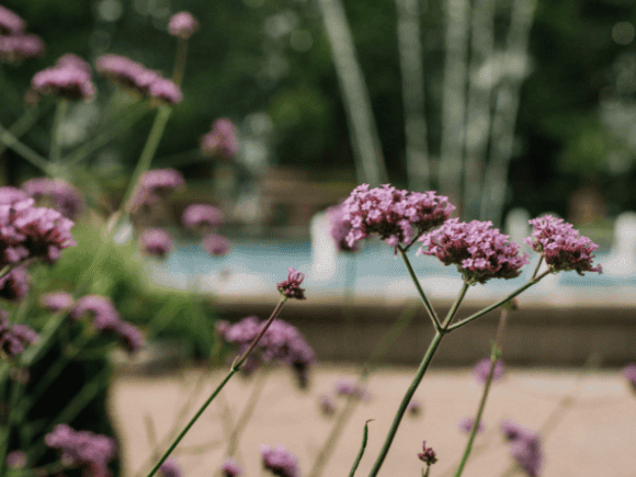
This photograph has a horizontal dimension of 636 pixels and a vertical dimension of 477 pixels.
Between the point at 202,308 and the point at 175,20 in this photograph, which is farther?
the point at 202,308

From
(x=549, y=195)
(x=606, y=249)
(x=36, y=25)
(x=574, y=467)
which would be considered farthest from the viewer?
(x=549, y=195)

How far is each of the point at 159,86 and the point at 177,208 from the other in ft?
52.3

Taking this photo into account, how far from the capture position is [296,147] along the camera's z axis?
2768cm

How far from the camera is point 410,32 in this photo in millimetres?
23896

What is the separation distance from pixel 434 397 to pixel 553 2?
2176 centimetres

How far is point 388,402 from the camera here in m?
5.67

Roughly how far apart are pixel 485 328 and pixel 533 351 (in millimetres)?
562

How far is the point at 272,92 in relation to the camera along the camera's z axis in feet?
84.6

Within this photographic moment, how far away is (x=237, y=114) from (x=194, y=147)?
1.71 meters

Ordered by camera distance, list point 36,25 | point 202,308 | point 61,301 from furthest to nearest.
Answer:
1. point 36,25
2. point 202,308
3. point 61,301

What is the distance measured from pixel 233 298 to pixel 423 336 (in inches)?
63.4

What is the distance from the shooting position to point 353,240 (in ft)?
4.14

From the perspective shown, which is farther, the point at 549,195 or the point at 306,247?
the point at 549,195

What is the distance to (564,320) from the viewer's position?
7136 mm

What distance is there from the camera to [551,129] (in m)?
24.3

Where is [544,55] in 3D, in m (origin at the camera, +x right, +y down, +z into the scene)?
(6.67, -5.43, 25.54)

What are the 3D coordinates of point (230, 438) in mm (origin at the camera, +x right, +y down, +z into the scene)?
(-186, 423, 1799)

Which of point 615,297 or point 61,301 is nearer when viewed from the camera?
point 61,301

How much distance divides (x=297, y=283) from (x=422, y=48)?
24.5 m

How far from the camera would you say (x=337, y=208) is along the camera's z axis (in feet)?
5.56

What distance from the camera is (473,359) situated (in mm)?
6989

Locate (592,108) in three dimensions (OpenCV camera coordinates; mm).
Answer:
(8127, -3890, 25810)
